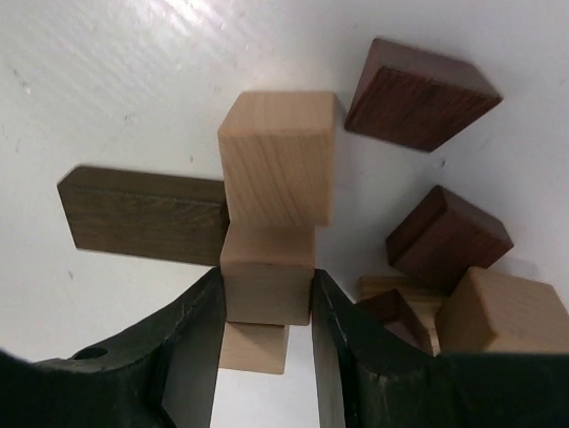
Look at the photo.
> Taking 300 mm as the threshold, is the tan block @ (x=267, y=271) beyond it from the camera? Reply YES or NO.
NO.
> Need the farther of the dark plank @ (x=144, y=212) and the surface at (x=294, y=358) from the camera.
The surface at (x=294, y=358).
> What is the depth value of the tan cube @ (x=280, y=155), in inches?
About 4 in.
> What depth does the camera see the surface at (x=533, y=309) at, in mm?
About 126 mm.
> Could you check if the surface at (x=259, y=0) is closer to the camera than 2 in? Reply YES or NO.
NO.
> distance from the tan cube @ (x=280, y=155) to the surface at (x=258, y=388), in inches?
About 6 in.
